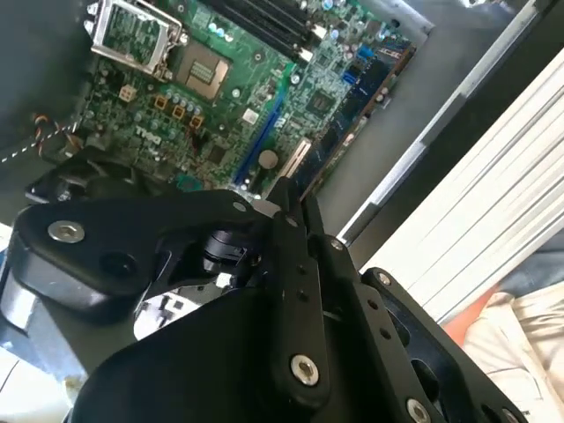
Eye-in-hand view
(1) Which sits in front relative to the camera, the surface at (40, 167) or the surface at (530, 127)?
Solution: surface at (40, 167)
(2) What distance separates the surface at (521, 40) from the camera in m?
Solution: 0.168
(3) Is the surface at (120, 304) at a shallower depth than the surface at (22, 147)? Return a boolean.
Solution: true
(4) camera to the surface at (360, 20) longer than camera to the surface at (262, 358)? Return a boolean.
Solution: true
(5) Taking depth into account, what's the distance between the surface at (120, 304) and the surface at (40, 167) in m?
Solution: 0.282
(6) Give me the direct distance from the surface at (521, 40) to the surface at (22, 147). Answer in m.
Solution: 0.349
